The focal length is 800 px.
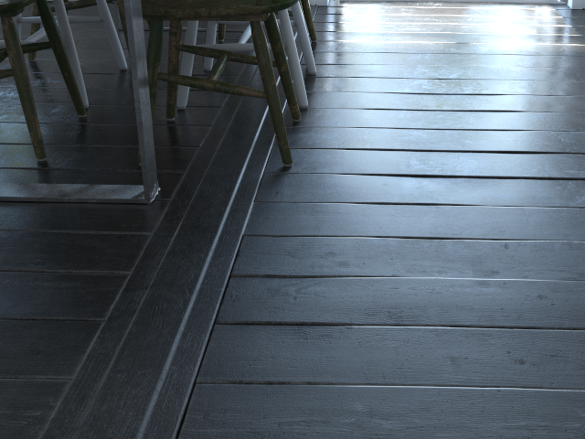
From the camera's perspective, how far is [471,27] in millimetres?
3581

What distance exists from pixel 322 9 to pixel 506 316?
8.95ft

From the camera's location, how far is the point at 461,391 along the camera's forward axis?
4.47 feet

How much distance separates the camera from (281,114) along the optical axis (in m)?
2.17

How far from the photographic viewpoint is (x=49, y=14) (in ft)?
7.91

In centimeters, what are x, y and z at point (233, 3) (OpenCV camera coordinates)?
(-15, -56, 206)

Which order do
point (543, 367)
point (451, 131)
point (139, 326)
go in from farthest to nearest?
1. point (451, 131)
2. point (139, 326)
3. point (543, 367)

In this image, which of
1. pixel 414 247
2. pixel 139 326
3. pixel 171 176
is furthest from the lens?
pixel 171 176

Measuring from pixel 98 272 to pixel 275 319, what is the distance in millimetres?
426

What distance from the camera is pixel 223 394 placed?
1.39 meters

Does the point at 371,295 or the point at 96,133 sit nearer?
the point at 371,295

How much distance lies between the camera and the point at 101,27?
3.66 meters

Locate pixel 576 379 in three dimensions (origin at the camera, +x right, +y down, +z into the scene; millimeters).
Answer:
(486, 273, 1377)

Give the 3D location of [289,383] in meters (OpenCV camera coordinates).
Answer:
(0.00, 0.28, 1.41)

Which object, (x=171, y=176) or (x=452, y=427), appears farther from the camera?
(x=171, y=176)

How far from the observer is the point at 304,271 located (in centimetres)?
173

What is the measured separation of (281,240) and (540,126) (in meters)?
1.05

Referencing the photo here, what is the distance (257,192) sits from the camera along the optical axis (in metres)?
2.09

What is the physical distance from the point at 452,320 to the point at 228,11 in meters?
0.98

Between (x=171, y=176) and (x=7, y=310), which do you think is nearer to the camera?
(x=7, y=310)

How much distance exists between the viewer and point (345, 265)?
1.74 meters

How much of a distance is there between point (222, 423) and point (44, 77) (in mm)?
2036

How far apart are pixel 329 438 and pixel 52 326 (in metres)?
0.60
